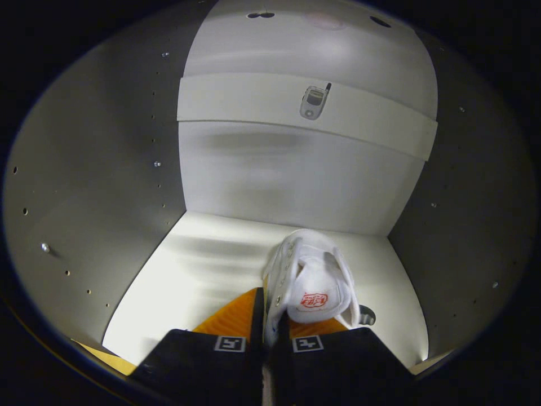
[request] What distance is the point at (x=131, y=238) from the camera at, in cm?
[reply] 14 cm
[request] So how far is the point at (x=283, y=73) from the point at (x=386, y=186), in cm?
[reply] 21 cm
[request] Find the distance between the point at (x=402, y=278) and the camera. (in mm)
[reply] 183 mm
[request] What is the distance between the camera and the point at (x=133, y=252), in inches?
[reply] 6 in
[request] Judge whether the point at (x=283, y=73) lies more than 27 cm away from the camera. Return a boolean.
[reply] False
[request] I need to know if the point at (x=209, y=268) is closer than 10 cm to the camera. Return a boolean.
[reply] False
